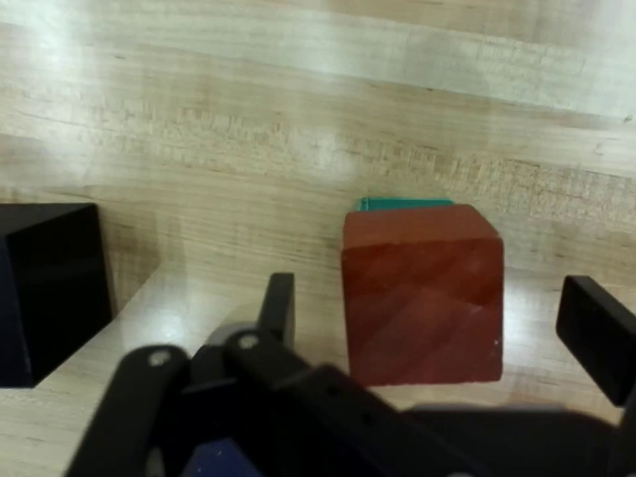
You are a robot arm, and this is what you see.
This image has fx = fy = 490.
Give me the depth of the spot at [632, 215]. Measure in mm. Leave out the unit.

228

Of the orange block located at [423, 311] and the spot at [287, 213], which sits deeper in the scene?

spot at [287, 213]

I'm trying to tell which is farther from the camera, the spot at [607, 347] or the spot at [141, 69].

spot at [141, 69]

Camera distance of the spot at [171, 313], in mm? Leave out the unit.

267

What distance separates the orange block located at [423, 311] from the spot at [171, 313], in mm? Leave out the unit.

167

Determine the distance from the spot at [25, 91] to the spot at [332, 105]. Measure in mm. Leave out the unit.

151

What depth does the camera see the spot at [332, 105] at, in mm? Leave out the unit.

231

Estimate how far from the lens the spot at [25, 91] is. Measure in mm. Leave out the unit.

245

